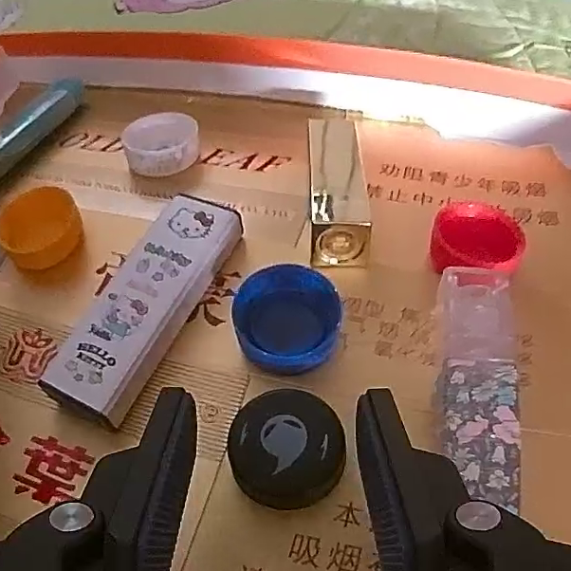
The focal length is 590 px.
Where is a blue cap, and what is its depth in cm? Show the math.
Pixel: (288, 312)
Edge pixels: (232, 319), (341, 319)
Span in the image = 341 - 232 = 109 px
Actual span ~ 3.0 cm
Depth = focal length * actual span / span in the image = 590 * 3.0 / 109 = 16.2 cm
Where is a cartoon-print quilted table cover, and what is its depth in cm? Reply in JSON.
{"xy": [462, 4], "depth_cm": 33.2}
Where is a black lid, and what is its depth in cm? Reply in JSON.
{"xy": [283, 435], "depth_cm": 13.8}
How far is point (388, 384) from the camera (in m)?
0.16
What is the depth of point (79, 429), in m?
0.15
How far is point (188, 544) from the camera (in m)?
0.13
